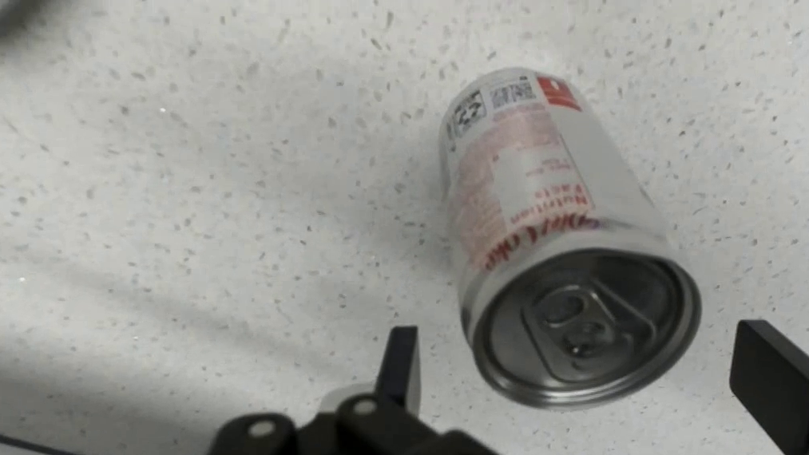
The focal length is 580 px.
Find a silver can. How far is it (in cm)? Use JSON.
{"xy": [577, 286], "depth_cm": 12.7}
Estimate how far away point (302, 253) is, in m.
0.239
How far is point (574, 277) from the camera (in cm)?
12.7
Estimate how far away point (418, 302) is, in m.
0.262
